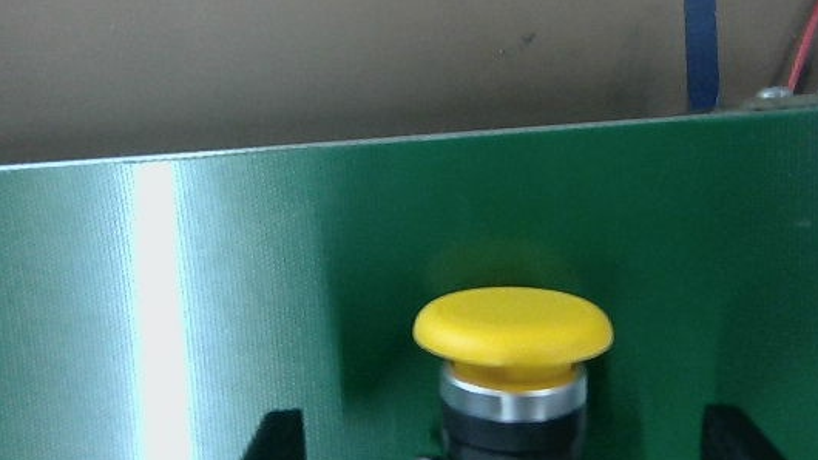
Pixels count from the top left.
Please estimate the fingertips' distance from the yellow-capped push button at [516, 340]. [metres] 0.030
